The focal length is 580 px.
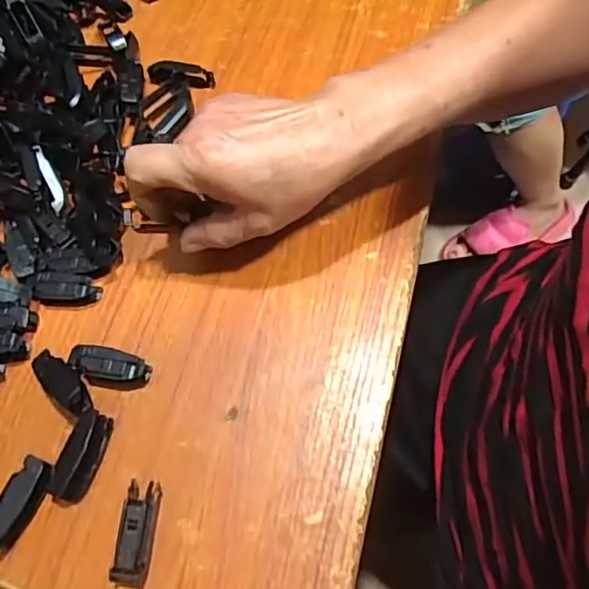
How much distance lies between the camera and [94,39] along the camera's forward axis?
48.6 cm

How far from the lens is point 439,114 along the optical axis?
32.2 cm

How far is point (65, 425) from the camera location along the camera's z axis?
35.5 cm

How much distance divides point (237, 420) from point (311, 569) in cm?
8.5

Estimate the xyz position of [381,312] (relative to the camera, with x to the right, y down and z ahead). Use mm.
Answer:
(52, 10, 367)

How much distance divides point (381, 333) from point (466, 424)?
0.109m

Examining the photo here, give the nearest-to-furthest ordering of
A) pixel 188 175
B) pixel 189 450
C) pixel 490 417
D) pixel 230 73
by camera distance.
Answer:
pixel 188 175 < pixel 189 450 < pixel 490 417 < pixel 230 73

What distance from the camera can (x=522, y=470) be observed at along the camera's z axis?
34.6cm

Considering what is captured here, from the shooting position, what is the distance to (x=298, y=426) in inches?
13.62

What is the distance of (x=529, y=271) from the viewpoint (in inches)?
17.92

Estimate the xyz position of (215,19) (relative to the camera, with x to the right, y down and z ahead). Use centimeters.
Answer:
(-6.8, -23.8, 47.7)

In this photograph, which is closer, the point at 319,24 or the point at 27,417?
the point at 27,417

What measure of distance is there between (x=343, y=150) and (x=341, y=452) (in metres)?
0.167

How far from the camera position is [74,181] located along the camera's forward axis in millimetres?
398

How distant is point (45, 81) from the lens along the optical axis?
448mm

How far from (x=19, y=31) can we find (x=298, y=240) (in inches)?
11.72

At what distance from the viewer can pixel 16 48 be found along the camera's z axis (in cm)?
44.0

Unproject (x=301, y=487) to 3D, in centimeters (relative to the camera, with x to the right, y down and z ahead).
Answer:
(0.3, 10.4, 33.2)

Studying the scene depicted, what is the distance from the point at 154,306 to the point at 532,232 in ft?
2.515

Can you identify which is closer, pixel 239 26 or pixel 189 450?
pixel 189 450

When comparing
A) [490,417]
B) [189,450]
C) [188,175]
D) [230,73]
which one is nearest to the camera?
[188,175]

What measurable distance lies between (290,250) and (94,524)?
198 mm
